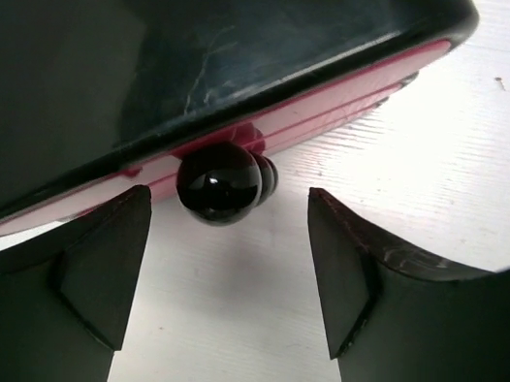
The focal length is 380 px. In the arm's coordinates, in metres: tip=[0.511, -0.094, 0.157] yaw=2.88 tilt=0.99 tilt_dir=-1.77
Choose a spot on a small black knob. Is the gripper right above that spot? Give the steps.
Small black knob: pixel (219, 177)
Going straight down, the gripper lands at: (227, 195)
Gap right in the image ≈ 0.002 m
Gap up in the image ≈ 0.006 m
Image right, in the arm's axes = (cos(yaw), sin(yaw)) = (cos(2.88), sin(2.88)) = (-0.966, 0.259)
Image up, in the arm's axes = (-sin(yaw), cos(yaw)) = (-0.259, -0.966)
Move = gap right · image right + gap up · image up = 0.002 · (-0.966, 0.259) + 0.006 · (-0.259, -0.966) = (-0.003, -0.005) m
New position = tip + move = (0.511, -0.094) + (-0.003, -0.005) = (0.508, -0.099) m
Length of the move = √((-0.003)² + (-0.005)²) = 0.006 m
Lined up (within 0.02 m)? 0.006 < 0.02, so yes
